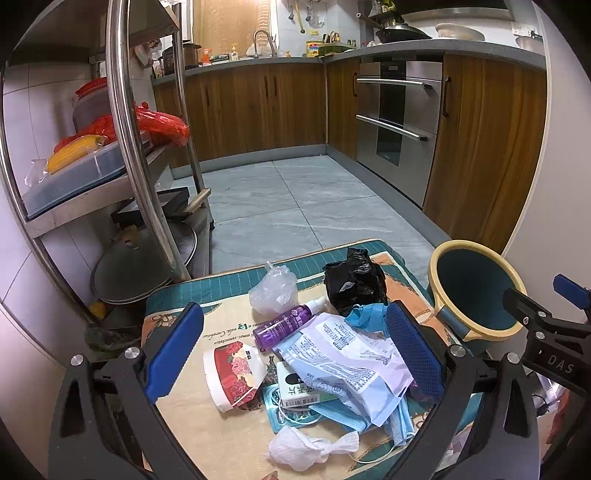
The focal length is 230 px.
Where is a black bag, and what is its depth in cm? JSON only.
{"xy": [355, 280], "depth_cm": 31.3}
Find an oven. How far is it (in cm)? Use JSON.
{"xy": [399, 94], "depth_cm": 72.4}
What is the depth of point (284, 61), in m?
1.166
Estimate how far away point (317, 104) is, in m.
1.419
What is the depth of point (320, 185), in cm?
125.1
